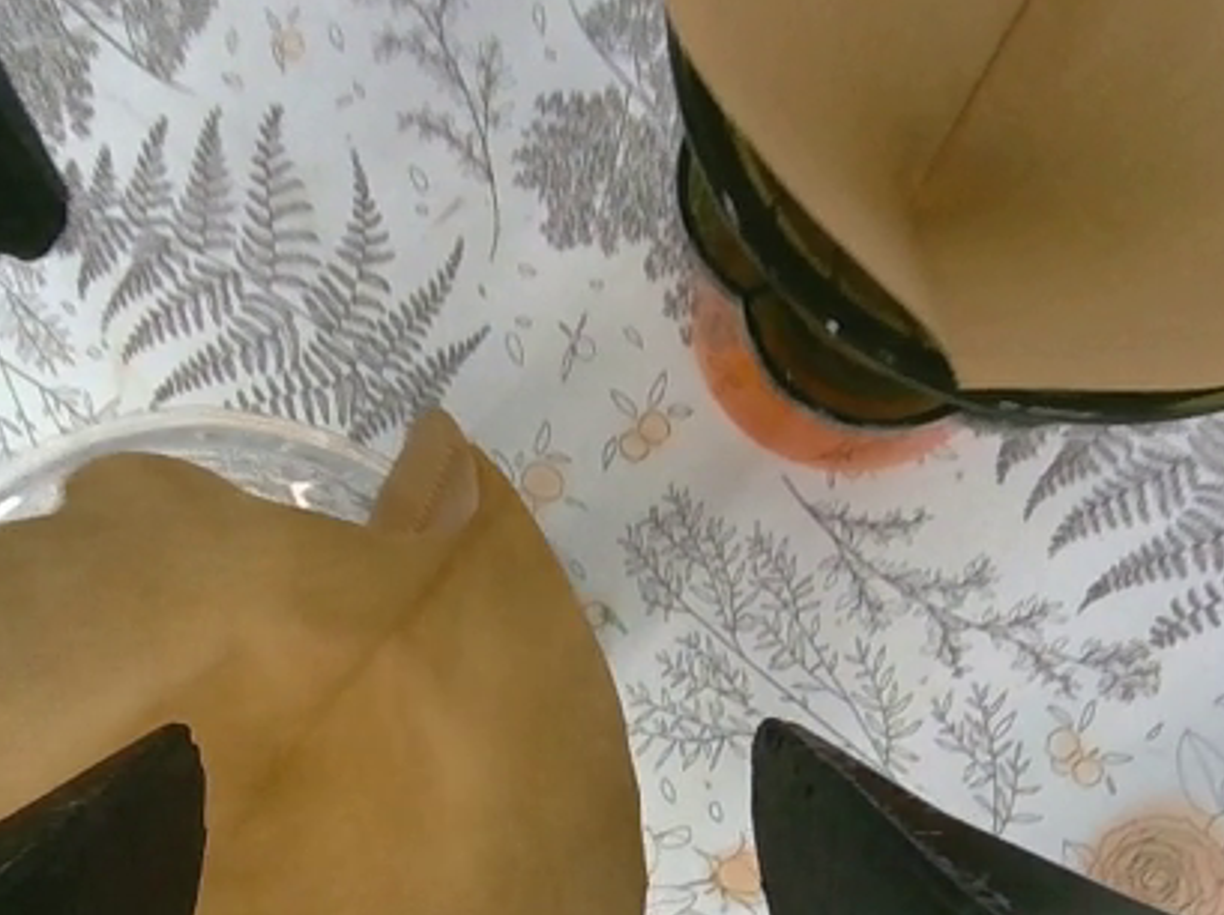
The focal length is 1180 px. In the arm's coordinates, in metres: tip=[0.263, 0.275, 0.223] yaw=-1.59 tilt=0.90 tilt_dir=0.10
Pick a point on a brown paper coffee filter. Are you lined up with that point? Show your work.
Brown paper coffee filter: at (423, 892)
Where the gripper would land, going straight down: (470, 757)
Offset right in the image ~ -0.004 m
Offset up in the image ~ -0.015 m
Image right, in the arm's axes = (cos(yaw), sin(yaw)) = (cos(-1.59), sin(-1.59)) = (-0.019, -1.000)
Image up, in the arm's axes = (-sin(yaw), cos(yaw)) = (1.000, -0.019)
Move = offset right * image right + offset up * image up = -0.004 * (-0.019, -1.000) + (-0.015) * (1.000, -0.019) = (-0.015, 0.004) m
New position = tip + move = (0.263, 0.275) + (-0.015, 0.004) = (0.248, 0.279) m
Distance to move = sqrt((-0.015)**2 + 0.004**2) = 0.016 m
Lined up (within 0.02 m)? 0.016 < 0.02, so yes
